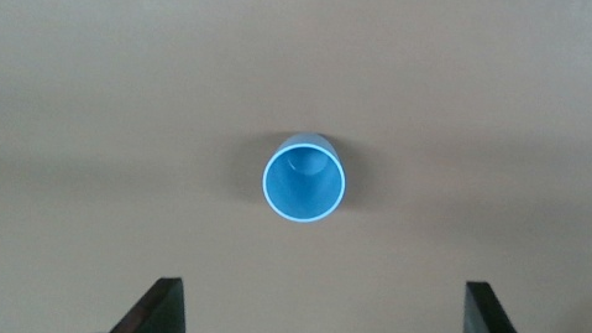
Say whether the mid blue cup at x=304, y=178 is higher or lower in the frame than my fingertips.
higher
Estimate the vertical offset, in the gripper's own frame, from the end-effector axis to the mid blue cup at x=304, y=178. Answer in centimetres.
down by 5.4
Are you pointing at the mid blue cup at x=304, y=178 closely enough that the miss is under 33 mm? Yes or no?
no
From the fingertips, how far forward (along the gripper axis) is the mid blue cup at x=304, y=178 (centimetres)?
38.2
